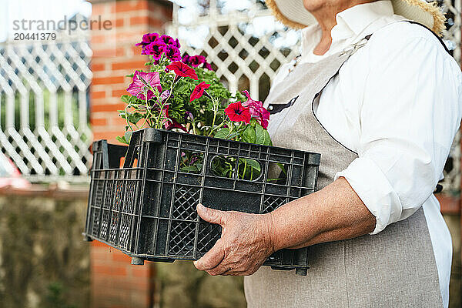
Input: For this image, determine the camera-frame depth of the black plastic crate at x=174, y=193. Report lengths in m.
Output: Approximately 1.393 metres.
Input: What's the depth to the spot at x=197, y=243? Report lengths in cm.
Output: Approximately 140.8 centimetres.
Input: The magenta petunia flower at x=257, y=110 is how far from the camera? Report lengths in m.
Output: Approximately 1.563 metres.
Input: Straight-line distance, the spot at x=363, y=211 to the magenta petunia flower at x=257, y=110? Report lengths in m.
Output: Approximately 0.302 metres.
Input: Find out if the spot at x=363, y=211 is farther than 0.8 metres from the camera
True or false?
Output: True.
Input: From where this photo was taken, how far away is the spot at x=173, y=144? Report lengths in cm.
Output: Approximately 139.2 centimetres.
